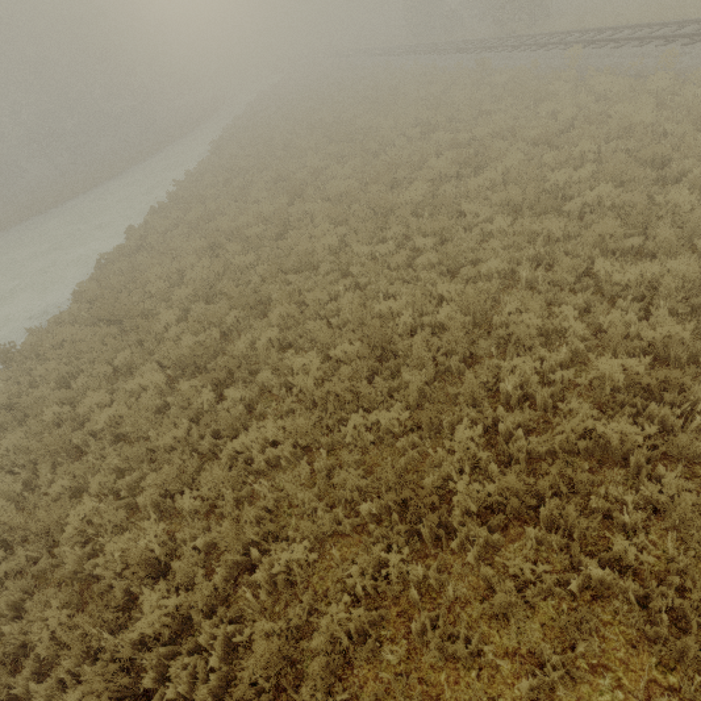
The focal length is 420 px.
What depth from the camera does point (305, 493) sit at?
5629 millimetres

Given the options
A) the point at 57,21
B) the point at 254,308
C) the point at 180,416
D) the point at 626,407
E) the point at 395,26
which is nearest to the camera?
the point at 626,407

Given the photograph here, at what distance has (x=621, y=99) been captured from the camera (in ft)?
41.1

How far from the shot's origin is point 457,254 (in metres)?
9.05

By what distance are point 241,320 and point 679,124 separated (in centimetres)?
1187

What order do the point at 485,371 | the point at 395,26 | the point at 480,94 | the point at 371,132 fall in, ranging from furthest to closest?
the point at 395,26 > the point at 371,132 > the point at 480,94 > the point at 485,371

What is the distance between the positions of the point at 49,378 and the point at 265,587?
27.9ft

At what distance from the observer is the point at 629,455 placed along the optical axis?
475 cm

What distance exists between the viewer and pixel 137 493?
7.18 meters

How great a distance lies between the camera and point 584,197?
8720mm

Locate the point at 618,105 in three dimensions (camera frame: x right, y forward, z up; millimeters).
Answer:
(7511, 11546, 6814)

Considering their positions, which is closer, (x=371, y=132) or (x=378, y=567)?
(x=378, y=567)

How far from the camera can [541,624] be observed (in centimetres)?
394

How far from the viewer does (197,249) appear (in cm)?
1417

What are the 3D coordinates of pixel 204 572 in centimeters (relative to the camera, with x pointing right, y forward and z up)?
(-183, 534, -281)

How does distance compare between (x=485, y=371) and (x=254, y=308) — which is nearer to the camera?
(x=485, y=371)

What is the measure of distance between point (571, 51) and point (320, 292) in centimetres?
1535

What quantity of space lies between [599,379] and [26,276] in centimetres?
2558

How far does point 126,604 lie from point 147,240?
1401 centimetres

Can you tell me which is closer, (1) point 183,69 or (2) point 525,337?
(2) point 525,337
